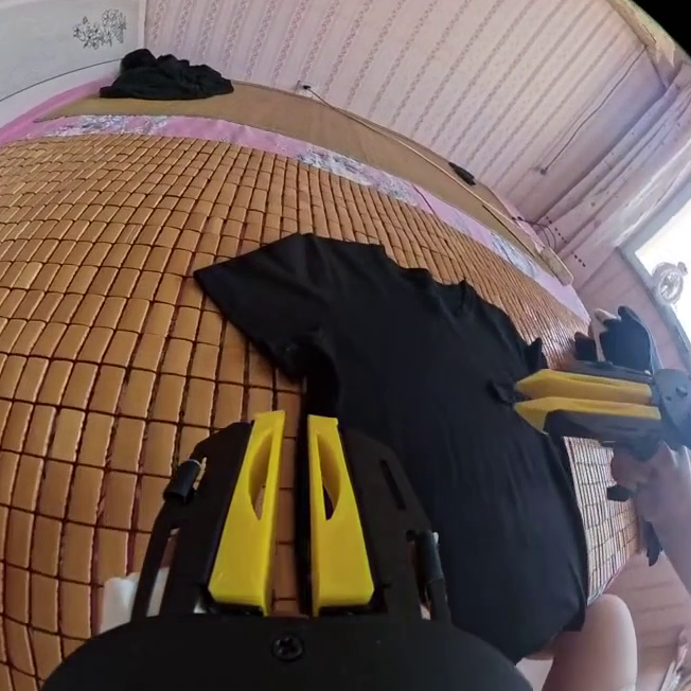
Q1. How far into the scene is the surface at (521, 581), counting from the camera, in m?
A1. It's roughly 0.260 meters from the lens.

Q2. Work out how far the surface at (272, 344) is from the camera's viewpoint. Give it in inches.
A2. Approximately 11.4 inches.

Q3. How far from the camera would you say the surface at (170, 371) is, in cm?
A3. Depth: 22.8 centimeters.

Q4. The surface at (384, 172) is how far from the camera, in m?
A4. 0.845 meters from the camera.

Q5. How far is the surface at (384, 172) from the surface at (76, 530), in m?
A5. approx 1.020 meters

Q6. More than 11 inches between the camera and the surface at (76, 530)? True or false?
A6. False

